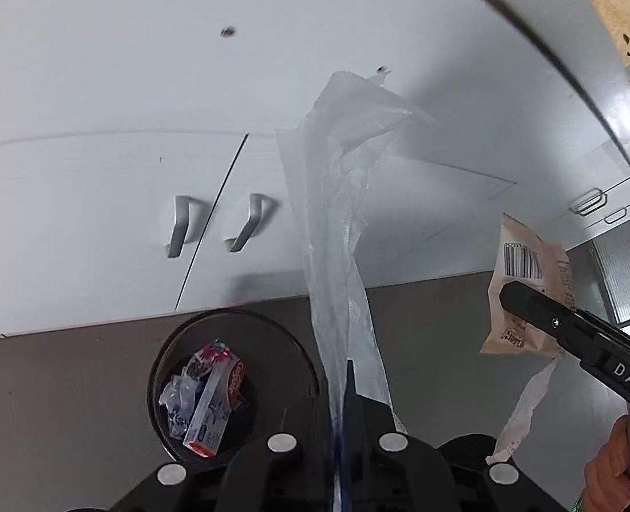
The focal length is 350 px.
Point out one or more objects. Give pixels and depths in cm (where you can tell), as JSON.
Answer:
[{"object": "long clear plastic bag", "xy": [339, 223]}, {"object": "white cupboard doors", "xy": [52, 201], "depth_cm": 22.3}, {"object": "bin", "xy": [230, 384], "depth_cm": 61.0}]

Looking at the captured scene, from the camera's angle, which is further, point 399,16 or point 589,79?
point 589,79

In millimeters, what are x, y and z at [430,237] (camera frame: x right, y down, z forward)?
(205, -36, 610)

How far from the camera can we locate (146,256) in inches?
15.17

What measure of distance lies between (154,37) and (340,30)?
0.090 metres

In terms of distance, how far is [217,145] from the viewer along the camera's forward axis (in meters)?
0.234

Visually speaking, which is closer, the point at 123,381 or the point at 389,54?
the point at 389,54

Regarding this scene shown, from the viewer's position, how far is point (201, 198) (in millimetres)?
306

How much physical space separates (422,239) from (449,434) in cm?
66.1

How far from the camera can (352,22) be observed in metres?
0.148

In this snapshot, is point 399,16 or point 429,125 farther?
point 429,125

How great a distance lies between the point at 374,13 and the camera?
0.470 feet

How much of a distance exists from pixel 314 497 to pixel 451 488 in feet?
0.096

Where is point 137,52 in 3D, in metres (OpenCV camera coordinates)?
(-0.085, -0.097, 0.133)

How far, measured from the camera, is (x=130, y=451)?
21.76 inches

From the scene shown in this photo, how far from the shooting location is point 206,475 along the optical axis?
6.8 centimetres

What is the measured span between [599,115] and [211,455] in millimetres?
717

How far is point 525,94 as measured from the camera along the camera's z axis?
0.223 metres
